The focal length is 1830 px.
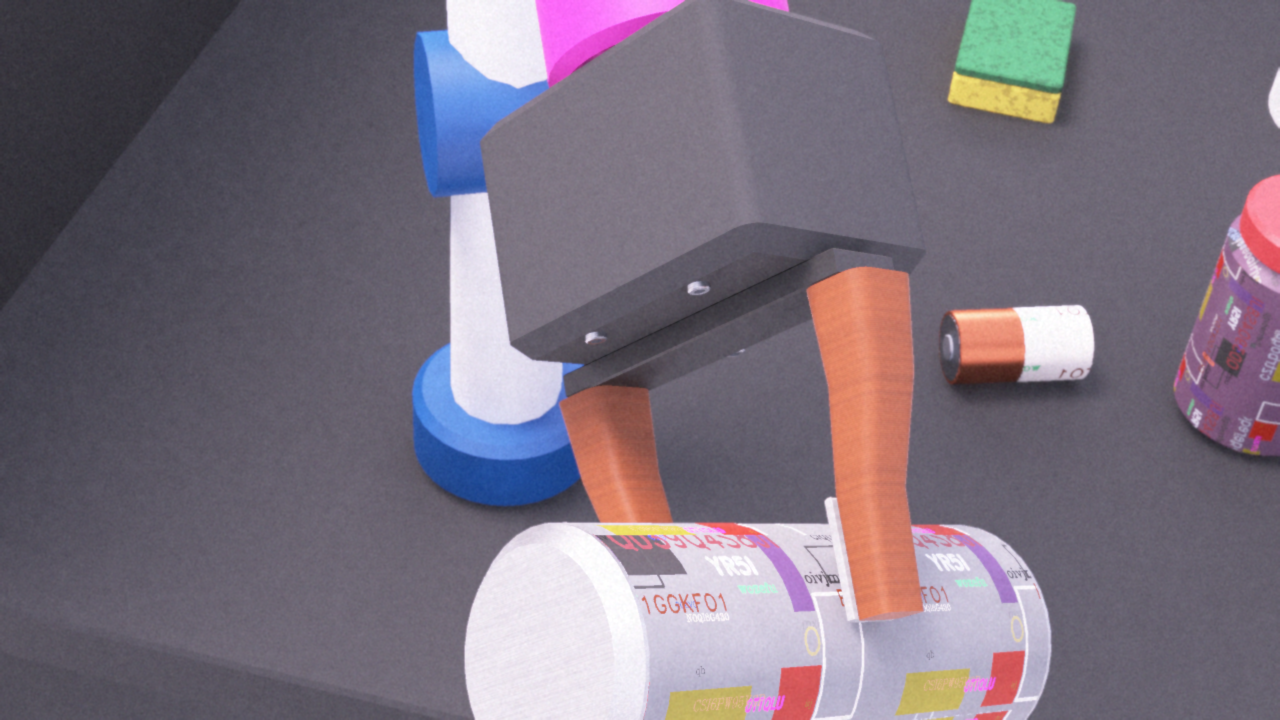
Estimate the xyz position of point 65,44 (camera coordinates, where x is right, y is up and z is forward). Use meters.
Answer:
(-0.260, 0.143, 0.828)

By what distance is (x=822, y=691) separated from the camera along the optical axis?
0.366 metres

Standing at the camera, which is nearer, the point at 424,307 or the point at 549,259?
the point at 549,259

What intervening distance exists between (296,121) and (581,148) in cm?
56.2

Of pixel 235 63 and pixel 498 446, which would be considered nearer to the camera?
pixel 498 446

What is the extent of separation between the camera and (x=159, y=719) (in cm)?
113.2

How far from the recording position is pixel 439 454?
2.434 feet

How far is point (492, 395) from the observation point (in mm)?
729

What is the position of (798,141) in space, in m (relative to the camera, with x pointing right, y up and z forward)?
(0.033, 0.046, 0.387)

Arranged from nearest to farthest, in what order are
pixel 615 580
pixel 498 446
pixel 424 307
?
pixel 615 580
pixel 498 446
pixel 424 307

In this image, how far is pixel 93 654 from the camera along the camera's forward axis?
702 mm

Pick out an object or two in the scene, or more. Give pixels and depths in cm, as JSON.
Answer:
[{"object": "can", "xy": [747, 628], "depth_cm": 35.3}]

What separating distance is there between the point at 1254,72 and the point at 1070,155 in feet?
0.495

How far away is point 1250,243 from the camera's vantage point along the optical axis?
0.750 metres

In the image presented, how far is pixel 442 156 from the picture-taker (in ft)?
2.079

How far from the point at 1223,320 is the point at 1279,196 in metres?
0.056

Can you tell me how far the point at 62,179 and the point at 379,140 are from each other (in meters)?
0.160

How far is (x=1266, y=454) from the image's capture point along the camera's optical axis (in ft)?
2.614
